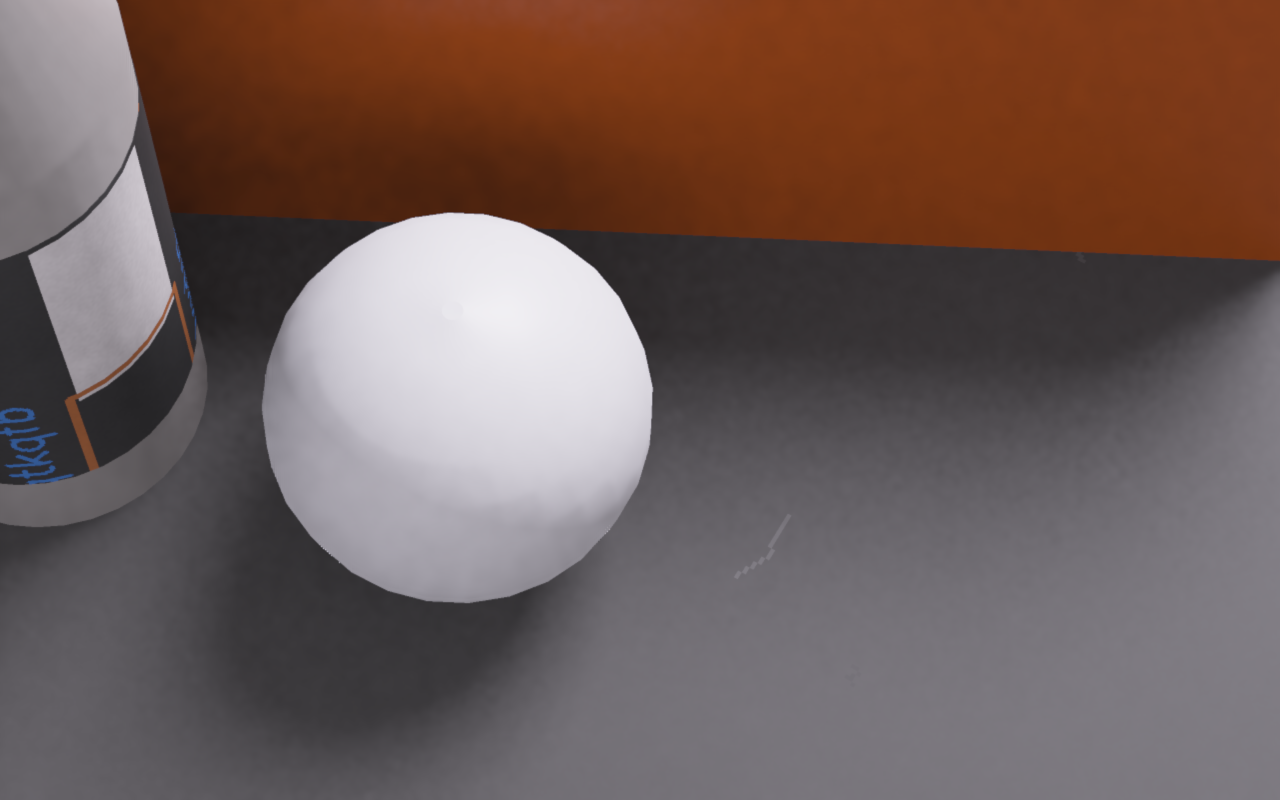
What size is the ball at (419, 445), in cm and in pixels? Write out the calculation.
Actual span ≈ 5.5 cm
Endpoints: (320, 545), (595, 270)
Span in pixels = √((595 - 320)² + (545 - 270)²) = 389 px
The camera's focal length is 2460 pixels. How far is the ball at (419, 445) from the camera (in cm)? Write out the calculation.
Depth = focal length × actual span / span in pixels = 2460 × 5.5 / 389 = 34.8 cm
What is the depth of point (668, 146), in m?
0.39
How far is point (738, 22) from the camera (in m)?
0.36
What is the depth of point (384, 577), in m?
0.35
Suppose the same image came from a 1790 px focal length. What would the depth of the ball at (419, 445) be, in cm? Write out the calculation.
Depth = focal length × actual span / span in pixels = 1790 × 5.5 / 389 = 25.3 cm
